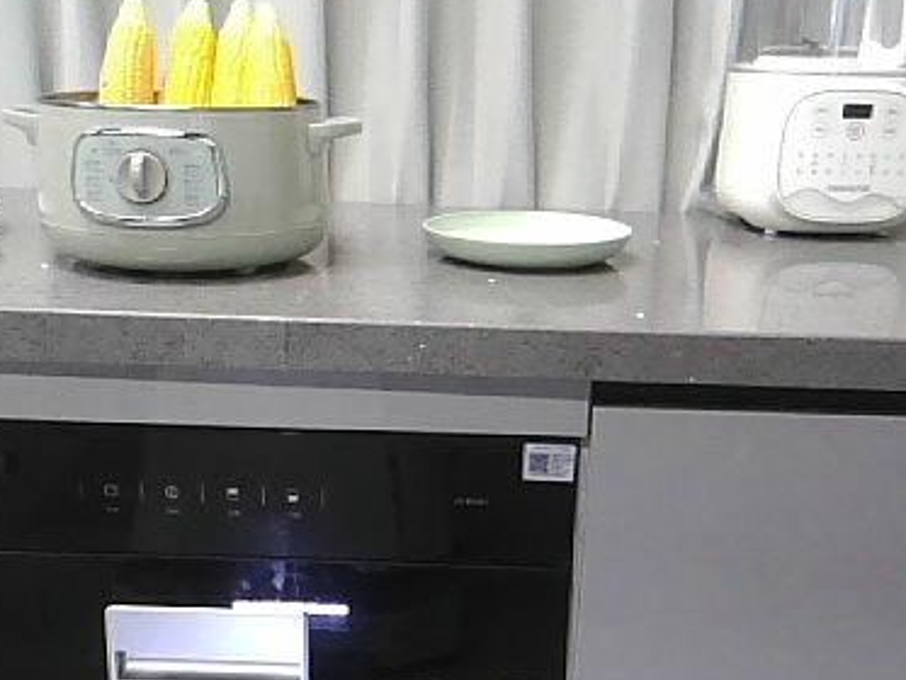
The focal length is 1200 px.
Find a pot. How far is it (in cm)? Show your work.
Pixel: (146, 185)
Edge pixels: (40, 179), (326, 188)
Span in the image = sqrt((326 - 40)**2 + (188 - 179)**2) = 286 px
Physical span ~ 23.1 cm
Distance from the camera = focal length * physical span / span in the image = 1200 * 23.1 / 286 = 96.9 cm
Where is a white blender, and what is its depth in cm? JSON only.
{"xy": [822, 142], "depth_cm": 123.2}
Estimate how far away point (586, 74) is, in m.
1.43
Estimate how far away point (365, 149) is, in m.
1.46
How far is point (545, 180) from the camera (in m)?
1.47
